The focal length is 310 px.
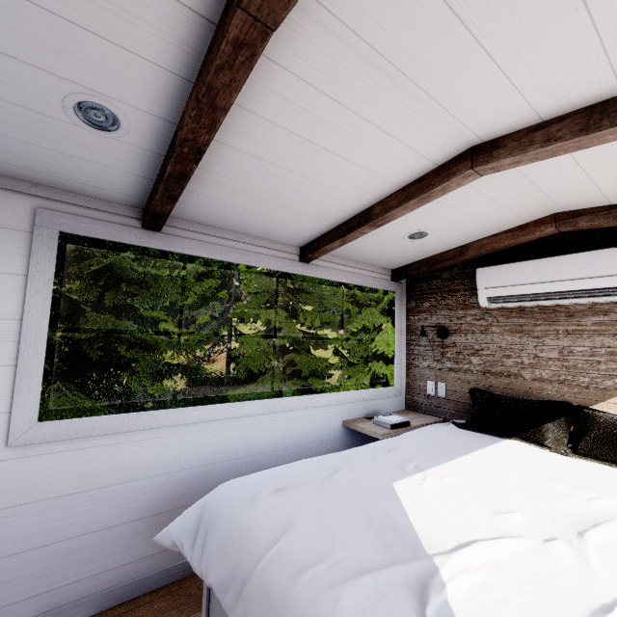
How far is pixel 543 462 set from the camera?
1.77m

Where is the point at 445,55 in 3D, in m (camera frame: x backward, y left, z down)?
(-0.95, -0.42, -0.78)

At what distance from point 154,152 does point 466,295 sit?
2.62 meters

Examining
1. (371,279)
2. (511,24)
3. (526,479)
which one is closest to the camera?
(511,24)

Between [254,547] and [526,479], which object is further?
[526,479]

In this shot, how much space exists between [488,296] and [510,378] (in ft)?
2.22

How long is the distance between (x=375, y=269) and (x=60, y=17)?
8.54 ft

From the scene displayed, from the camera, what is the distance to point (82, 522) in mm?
1610

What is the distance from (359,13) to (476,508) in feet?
5.74

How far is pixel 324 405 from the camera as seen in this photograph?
257 cm

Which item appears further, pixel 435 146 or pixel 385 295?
pixel 385 295

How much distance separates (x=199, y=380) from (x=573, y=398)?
20386mm

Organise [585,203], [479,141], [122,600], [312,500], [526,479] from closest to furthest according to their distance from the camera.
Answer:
1. [312,500]
2. [479,141]
3. [526,479]
4. [122,600]
5. [585,203]

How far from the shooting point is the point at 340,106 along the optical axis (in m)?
1.18

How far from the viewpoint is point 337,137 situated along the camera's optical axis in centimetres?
134

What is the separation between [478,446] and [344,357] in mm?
11604

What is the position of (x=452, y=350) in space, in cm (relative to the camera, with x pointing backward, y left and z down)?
(-286, -134, 39)

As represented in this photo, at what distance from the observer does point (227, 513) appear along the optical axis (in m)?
1.23

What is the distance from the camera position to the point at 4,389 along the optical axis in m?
1.46

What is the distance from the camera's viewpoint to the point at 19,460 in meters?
1.48

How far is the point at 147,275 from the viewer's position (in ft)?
24.2

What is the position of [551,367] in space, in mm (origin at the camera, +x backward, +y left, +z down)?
(-2254, -1778, 433)

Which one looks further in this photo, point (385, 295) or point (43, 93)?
point (385, 295)
